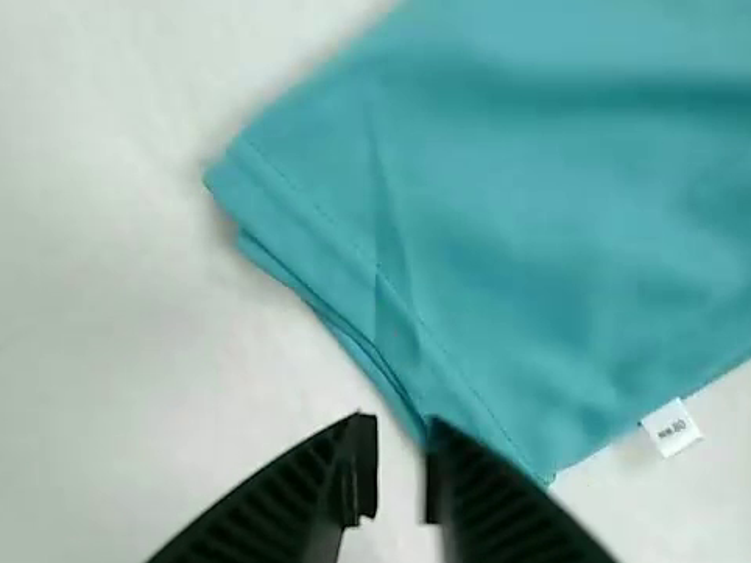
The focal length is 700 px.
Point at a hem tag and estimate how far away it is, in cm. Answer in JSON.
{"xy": [673, 428], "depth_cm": 22.5}
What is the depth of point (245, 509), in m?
0.10
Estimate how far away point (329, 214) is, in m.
0.22
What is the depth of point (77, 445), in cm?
25.6
